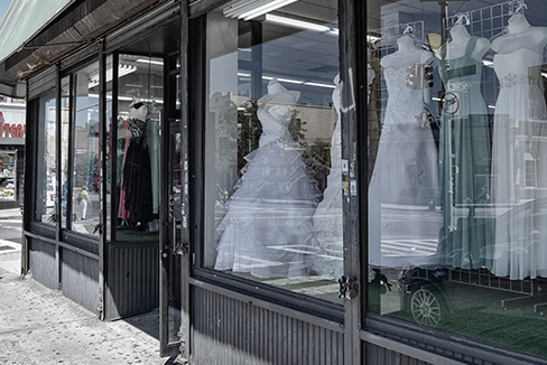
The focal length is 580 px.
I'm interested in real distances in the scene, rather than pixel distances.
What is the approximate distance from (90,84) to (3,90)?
15.5 ft

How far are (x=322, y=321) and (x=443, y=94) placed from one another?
1.75 metres

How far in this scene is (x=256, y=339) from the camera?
4396mm

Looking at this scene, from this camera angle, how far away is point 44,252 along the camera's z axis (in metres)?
9.23

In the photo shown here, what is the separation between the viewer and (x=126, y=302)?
23.3ft

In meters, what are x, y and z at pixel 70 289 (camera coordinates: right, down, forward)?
(-2.87, 1.50, 8.18)

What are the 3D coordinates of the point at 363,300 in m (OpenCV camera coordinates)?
(0.52, 0.68, 3.44)

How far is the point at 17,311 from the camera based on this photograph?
7.48m

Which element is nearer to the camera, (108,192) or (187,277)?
(187,277)

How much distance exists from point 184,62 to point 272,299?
90.1 inches

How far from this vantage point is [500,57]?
3.81 meters

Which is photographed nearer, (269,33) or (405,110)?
(405,110)

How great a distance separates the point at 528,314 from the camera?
3488 millimetres

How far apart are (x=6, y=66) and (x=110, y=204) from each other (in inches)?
136

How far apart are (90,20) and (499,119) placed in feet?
14.3

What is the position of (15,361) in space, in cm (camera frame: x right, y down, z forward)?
(-243, 167, 548)

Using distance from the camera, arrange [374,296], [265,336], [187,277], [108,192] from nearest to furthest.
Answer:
1. [374,296]
2. [265,336]
3. [187,277]
4. [108,192]

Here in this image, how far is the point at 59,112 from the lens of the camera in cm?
862

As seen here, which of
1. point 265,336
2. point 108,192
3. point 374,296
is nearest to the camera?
point 374,296

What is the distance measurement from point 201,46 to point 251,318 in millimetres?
2428

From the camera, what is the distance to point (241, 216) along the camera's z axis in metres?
5.20

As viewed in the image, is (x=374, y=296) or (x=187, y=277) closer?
(x=374, y=296)

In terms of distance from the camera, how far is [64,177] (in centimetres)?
871
